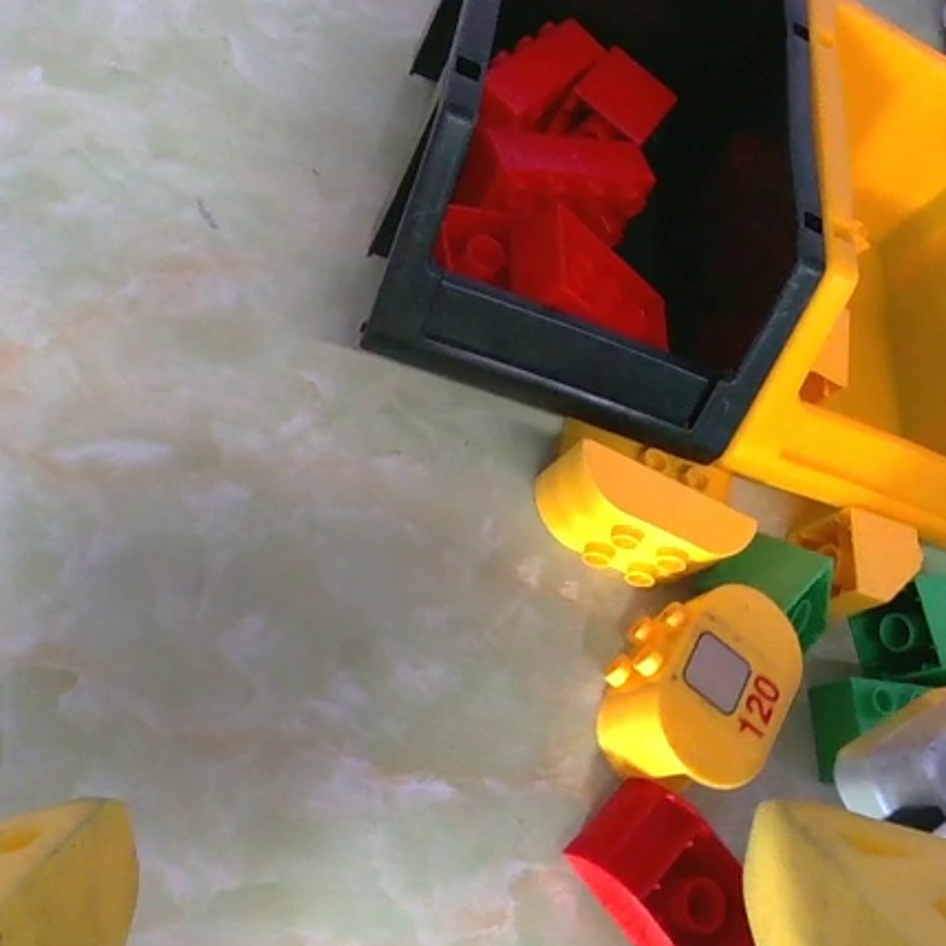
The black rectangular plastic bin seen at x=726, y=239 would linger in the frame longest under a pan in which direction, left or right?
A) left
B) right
B)
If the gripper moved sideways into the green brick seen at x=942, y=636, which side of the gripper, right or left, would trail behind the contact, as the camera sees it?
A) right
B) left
B)
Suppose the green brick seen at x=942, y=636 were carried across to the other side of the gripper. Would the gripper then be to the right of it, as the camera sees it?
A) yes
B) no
A)
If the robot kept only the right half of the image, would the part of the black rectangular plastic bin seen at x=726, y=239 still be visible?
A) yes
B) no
A)
